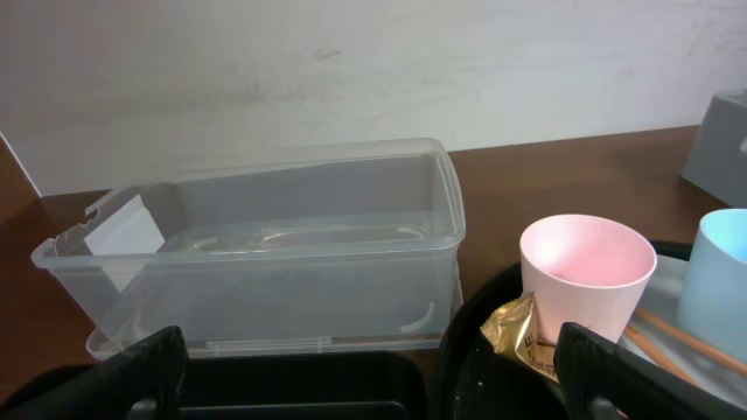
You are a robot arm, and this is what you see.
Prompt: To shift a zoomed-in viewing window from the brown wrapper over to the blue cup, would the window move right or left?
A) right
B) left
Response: A) right

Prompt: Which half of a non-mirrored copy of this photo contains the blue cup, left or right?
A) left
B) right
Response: B) right

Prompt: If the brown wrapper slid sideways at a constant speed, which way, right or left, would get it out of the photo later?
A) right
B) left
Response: B) left

